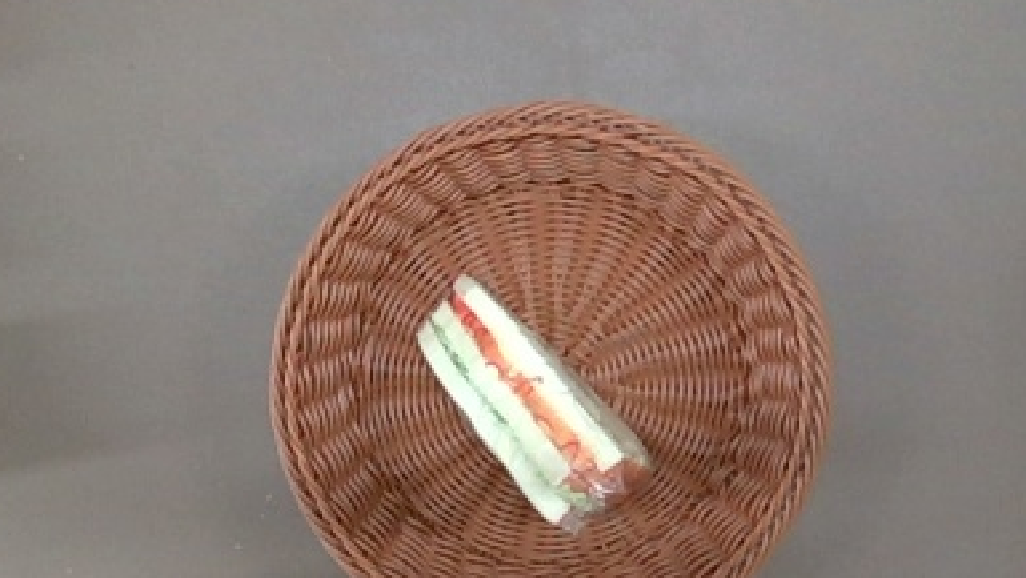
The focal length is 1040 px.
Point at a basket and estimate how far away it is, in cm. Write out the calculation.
Position in the image: (710, 304)
Endpoints: (356, 184), (748, 576)
Apparent size = sqrt((748 - 356)^2 + (576 - 184)^2) = 554 px
Actual size: about 29.0 cm
Depth = focal length * actual size / apparent size = 1040 * 29.0 / 554 = 54.4 cm
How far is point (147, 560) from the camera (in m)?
0.61
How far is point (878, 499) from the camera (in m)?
0.60
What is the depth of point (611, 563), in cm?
59.1
